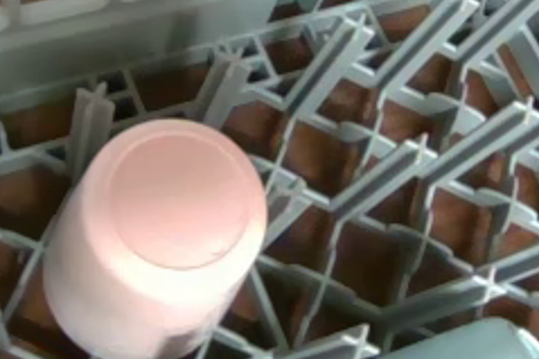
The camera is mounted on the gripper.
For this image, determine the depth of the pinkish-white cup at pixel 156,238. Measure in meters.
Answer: Maybe 0.213 meters.
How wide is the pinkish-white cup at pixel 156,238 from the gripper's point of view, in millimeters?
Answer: roughly 56 millimeters
